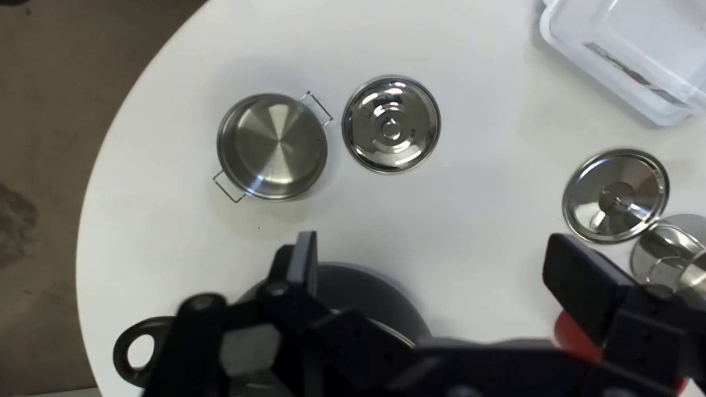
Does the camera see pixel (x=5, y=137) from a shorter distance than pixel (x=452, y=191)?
No.

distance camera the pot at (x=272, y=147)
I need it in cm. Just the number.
40.8

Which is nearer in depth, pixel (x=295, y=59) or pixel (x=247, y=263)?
pixel (x=295, y=59)

